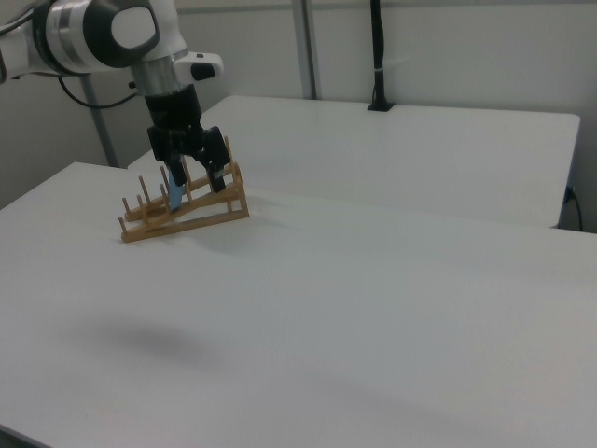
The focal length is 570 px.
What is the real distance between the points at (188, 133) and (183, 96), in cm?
5.6
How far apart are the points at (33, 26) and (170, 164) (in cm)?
28.4
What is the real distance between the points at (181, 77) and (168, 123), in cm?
7.2
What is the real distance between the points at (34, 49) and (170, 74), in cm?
17.5
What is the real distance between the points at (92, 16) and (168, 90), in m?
0.151
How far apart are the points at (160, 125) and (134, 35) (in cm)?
15.6
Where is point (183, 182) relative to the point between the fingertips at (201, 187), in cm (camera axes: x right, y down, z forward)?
-3.4, -1.0, 2.6
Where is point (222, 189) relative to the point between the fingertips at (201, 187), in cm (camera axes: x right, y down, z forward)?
3.9, 0.5, -2.9
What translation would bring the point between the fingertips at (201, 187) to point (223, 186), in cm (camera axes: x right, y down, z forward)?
4.1, 0.1, -3.7
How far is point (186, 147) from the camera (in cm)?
86.4
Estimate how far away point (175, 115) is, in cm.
83.1
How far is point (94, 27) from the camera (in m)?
0.684
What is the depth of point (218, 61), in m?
0.817
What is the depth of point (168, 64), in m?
0.793
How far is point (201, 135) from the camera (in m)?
0.837
